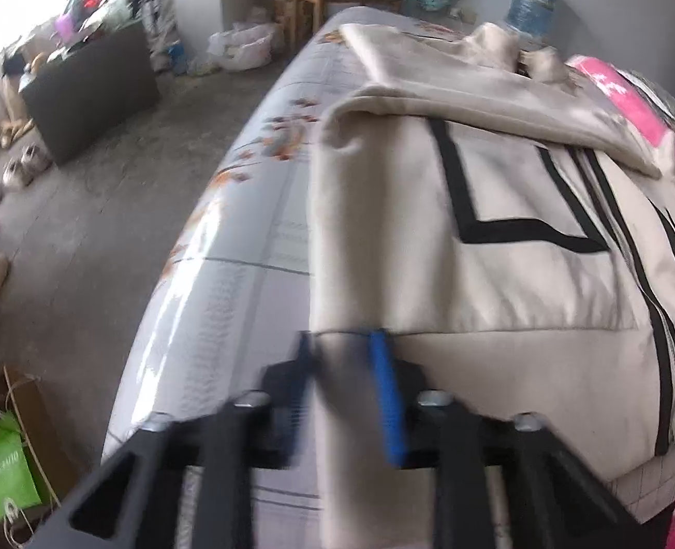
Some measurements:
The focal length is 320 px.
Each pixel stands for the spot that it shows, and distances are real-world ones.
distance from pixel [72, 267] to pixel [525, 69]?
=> 110.4 centimetres.
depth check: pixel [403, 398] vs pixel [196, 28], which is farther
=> Pixel [196, 28].
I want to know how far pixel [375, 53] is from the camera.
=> 24.1 centimetres.
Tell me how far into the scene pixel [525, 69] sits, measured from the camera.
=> 32.3 centimetres.
